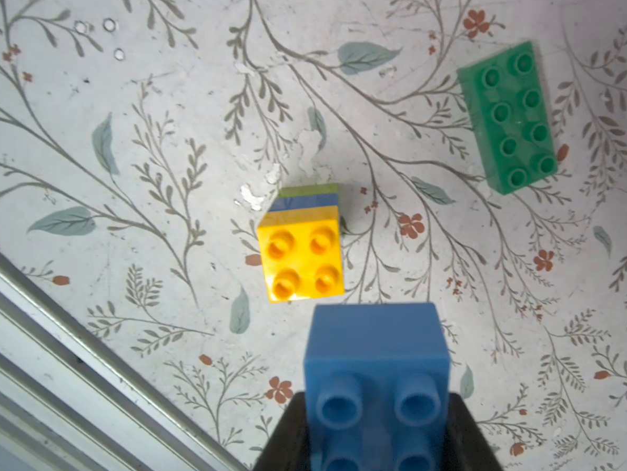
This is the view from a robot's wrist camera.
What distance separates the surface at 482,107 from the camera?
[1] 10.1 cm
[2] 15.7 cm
[2]
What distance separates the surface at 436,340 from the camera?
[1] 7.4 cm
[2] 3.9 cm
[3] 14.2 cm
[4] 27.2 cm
[1]
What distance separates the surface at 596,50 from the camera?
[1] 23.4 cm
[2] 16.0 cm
[2]
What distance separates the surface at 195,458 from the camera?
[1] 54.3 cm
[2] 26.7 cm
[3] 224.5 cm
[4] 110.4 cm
[2]
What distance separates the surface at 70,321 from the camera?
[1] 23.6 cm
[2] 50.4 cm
[1]
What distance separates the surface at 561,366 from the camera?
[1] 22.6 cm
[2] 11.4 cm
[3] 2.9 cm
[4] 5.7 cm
[1]
